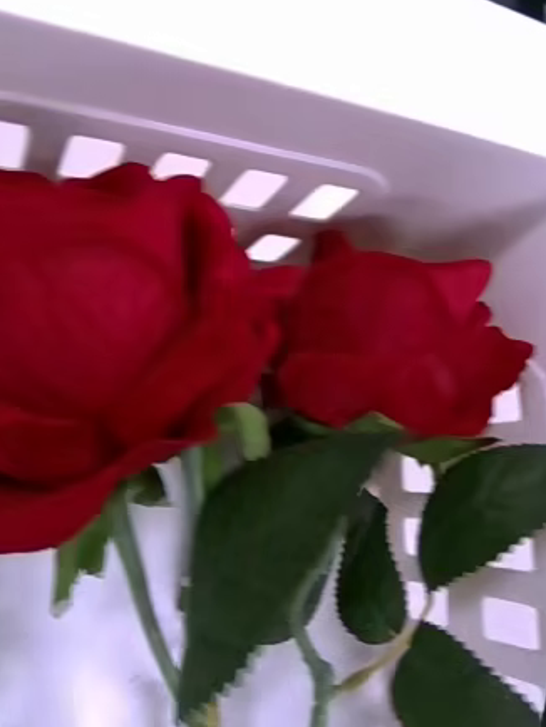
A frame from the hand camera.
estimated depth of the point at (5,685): 20.7 cm.
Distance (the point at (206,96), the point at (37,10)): 4.2 cm.
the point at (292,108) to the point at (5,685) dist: 19.5 cm.
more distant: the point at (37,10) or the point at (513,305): The point at (513,305).
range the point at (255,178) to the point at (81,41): 6.9 cm.
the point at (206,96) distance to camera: 15.7 cm.
